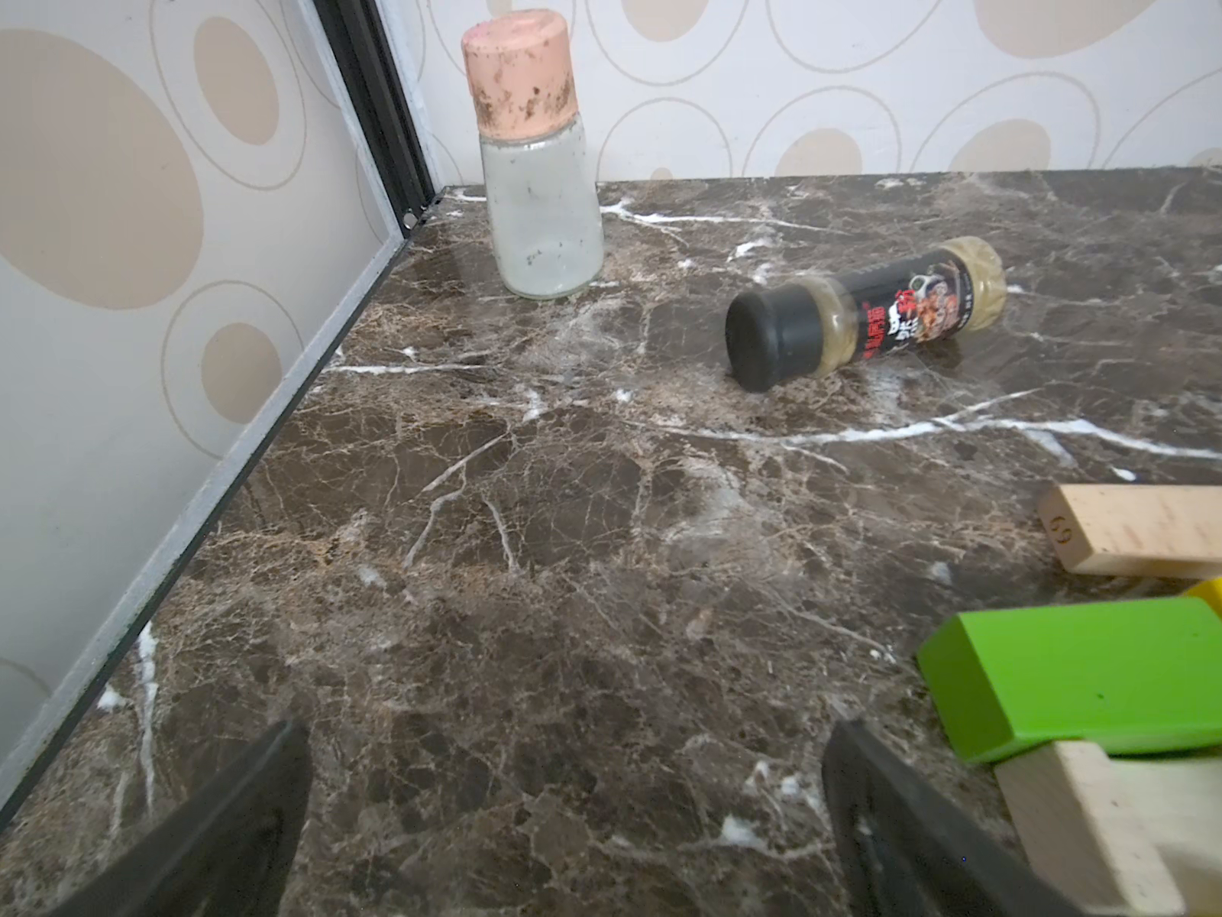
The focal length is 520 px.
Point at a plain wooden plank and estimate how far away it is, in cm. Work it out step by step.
Pixel: (1125, 529)
Opposite edges: (1171, 577), (1173, 485)
Span in the image = sqrt((1173 - 1171)^2 + (577 - 485)^2) = 92 px
True span: about 2.8 cm
Distance from the camera = focal length * true span / span in the image = 520 * 2.8 / 92 = 15.8 cm
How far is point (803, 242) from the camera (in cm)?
29.8
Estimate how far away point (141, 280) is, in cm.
26.1
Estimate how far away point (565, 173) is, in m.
0.257
